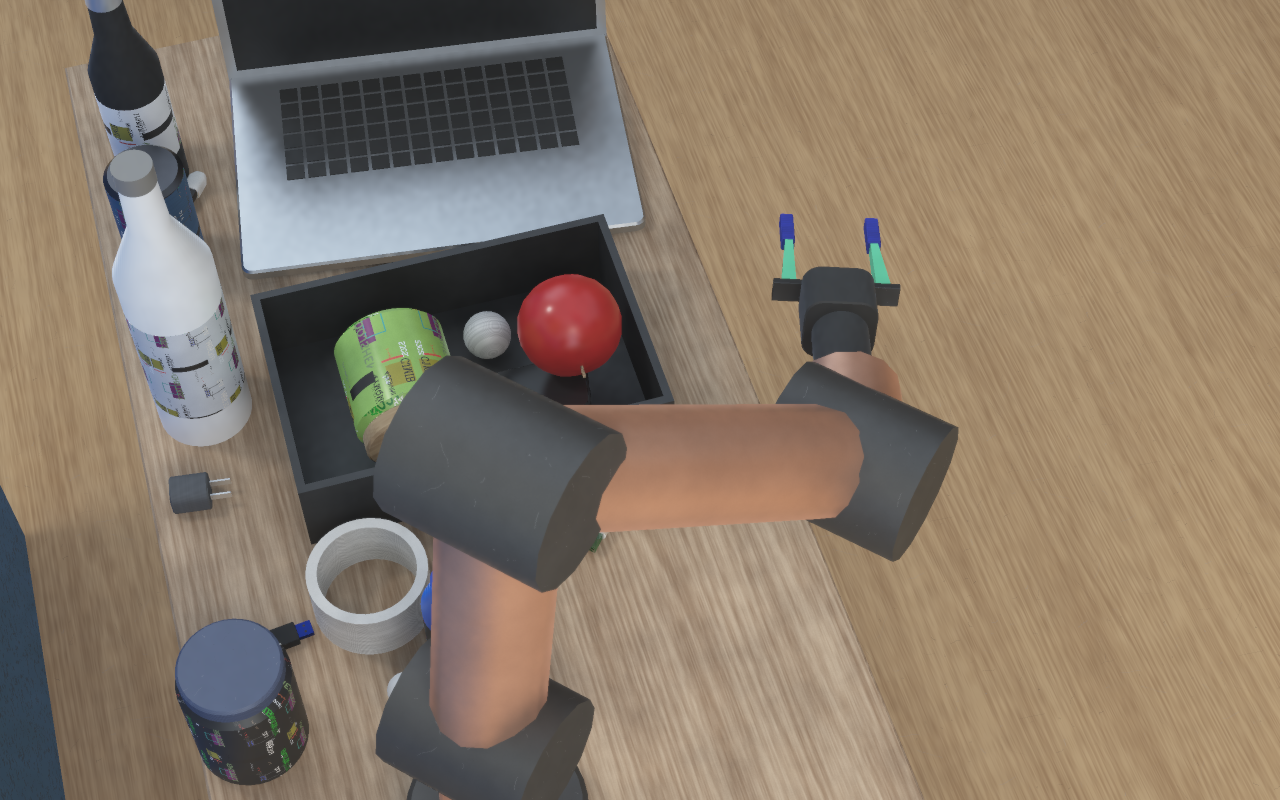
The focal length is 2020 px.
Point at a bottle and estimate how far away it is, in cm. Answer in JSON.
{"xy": [176, 313], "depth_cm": 151.3}
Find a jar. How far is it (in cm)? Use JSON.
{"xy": [241, 701], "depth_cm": 139.5}
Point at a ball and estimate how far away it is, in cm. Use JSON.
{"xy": [487, 335], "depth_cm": 167.2}
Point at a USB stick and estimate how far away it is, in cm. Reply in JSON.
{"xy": [293, 633], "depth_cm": 154.7}
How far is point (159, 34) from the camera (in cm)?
298.5
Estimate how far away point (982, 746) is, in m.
2.329
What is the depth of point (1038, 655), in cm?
239.6
